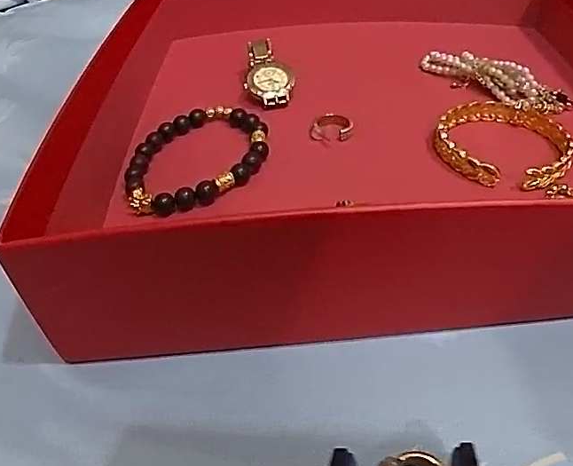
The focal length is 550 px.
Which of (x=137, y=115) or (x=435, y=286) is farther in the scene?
(x=137, y=115)

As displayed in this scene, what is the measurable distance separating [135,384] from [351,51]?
218mm

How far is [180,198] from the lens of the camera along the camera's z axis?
0.650 feet

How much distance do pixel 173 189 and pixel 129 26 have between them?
95mm

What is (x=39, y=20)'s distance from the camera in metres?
0.358

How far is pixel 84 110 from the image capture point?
0.190 m

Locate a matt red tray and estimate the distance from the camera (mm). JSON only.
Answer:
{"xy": [401, 296], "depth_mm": 140}

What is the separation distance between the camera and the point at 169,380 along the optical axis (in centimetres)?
14.8

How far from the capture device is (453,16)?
0.317m

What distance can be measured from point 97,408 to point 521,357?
0.122 meters

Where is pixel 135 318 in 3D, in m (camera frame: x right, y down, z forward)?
(-0.041, 0.021, 0.142)

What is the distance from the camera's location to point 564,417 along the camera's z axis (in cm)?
12.6

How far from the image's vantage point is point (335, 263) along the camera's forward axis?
130 millimetres

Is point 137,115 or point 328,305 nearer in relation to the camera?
point 328,305

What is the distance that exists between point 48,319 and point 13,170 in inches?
5.16

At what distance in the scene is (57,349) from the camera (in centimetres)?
15.0

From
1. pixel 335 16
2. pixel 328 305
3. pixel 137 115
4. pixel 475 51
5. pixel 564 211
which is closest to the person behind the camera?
pixel 564 211

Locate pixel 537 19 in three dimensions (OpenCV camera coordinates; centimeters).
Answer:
(15.5, -14.7, 31.3)
